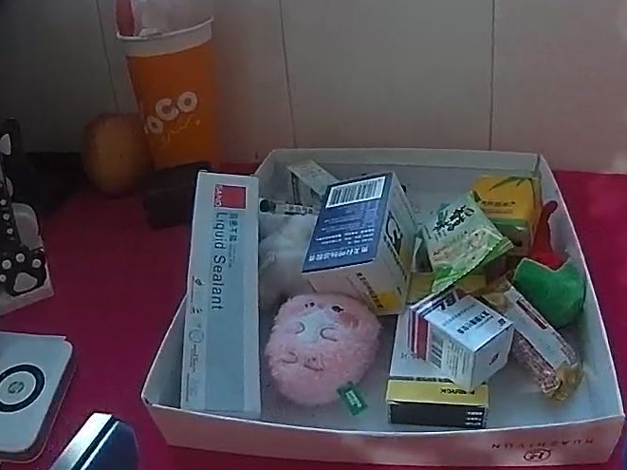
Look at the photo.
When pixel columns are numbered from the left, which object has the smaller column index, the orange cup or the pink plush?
The orange cup.
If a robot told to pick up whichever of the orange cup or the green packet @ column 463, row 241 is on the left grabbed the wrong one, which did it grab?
The green packet.
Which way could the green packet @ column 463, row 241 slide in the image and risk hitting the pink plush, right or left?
Left.
